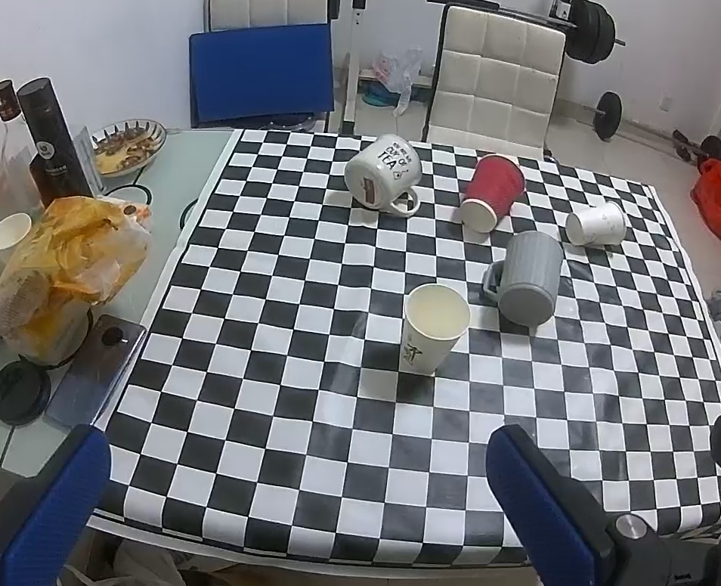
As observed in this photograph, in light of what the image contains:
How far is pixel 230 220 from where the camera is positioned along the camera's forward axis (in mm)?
644

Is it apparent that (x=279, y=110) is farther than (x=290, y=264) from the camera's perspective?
Yes

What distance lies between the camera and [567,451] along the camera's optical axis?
1.540 feet

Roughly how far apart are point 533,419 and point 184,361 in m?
0.403

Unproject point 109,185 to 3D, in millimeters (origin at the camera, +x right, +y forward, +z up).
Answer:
(-416, 683, 182)

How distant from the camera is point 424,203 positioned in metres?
0.704

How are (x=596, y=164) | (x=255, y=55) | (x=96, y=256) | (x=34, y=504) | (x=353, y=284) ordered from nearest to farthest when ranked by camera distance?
1. (x=34, y=504)
2. (x=96, y=256)
3. (x=353, y=284)
4. (x=255, y=55)
5. (x=596, y=164)

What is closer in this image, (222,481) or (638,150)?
(222,481)

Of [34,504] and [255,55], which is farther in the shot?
[255,55]

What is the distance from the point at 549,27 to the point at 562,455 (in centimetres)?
124.5

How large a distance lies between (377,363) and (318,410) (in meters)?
0.089

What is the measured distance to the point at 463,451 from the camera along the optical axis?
463 mm

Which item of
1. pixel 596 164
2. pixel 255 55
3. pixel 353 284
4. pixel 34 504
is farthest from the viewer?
pixel 596 164

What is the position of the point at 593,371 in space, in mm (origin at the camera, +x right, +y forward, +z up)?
(303, 540, -100)

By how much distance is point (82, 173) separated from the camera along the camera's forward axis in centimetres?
55.5

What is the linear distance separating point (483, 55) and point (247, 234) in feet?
3.384

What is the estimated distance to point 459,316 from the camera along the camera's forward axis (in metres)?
0.477

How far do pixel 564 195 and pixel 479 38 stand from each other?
0.733m

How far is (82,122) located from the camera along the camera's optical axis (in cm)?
71.9

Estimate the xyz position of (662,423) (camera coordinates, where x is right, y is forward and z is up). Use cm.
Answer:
(40.2, 49.8, -16.8)

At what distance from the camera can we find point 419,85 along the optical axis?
7.408ft

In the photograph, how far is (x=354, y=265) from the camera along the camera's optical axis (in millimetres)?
611

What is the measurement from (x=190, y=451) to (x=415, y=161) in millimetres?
487
